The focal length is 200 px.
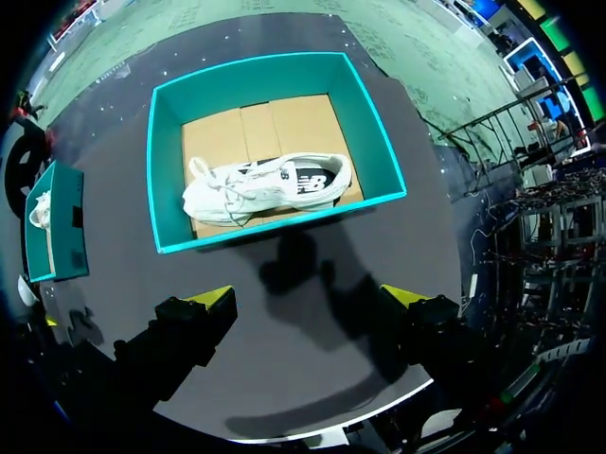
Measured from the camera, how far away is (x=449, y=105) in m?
1.536

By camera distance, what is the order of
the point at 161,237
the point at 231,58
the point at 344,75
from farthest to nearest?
the point at 231,58
the point at 344,75
the point at 161,237

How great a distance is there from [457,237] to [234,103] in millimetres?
1805

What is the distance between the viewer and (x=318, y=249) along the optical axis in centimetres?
38.7

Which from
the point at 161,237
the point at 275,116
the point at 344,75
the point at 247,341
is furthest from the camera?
the point at 275,116

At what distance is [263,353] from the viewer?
1.135 ft

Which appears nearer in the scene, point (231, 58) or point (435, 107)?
point (231, 58)

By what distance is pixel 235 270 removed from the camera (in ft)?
1.175

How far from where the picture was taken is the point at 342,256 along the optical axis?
1.288 feet

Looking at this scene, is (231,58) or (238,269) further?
(231,58)

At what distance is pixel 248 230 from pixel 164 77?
0.573 m

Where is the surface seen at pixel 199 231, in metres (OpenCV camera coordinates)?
(-0.209, 0.026, 0.349)

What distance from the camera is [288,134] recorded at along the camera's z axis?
0.394 meters

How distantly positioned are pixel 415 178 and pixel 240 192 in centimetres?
40.6

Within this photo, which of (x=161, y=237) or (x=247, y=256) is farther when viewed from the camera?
(x=247, y=256)

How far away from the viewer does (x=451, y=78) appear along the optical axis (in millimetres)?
1650

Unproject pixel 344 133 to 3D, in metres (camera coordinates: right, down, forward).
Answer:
(0.080, -0.183, 0.406)

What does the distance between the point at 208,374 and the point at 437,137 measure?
6.849ft

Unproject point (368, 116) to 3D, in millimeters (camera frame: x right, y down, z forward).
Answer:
(104, -171, 298)

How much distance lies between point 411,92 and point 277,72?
1.792 m

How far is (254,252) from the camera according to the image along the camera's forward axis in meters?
0.367

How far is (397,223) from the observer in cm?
42.0

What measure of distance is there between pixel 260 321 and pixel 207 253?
0.558 feet
